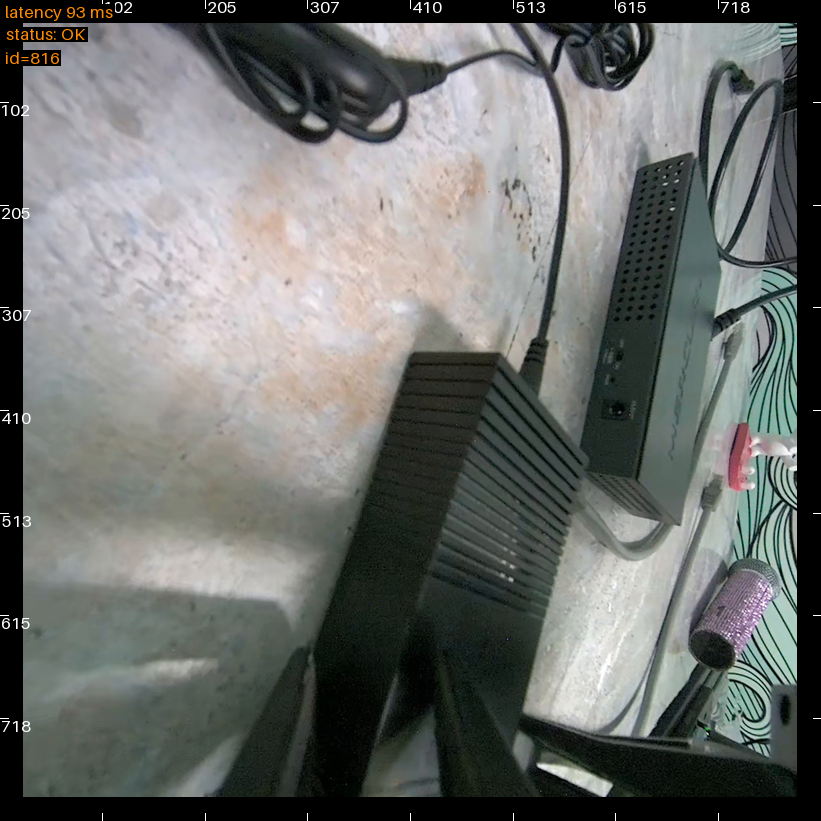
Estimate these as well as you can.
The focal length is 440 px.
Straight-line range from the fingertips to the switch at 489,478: 50 millimetres.
